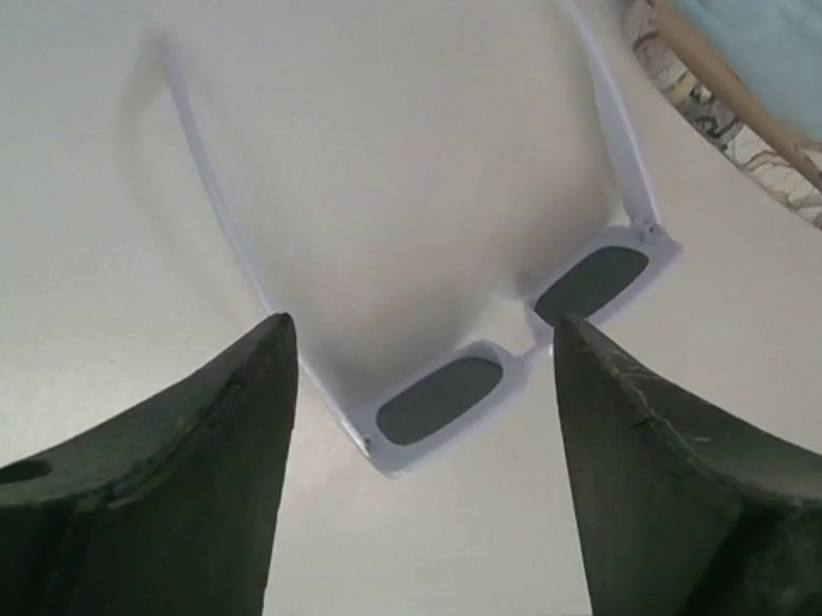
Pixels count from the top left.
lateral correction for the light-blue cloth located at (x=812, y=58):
167 millimeters right.
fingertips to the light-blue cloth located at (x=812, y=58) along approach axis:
182 millimeters.
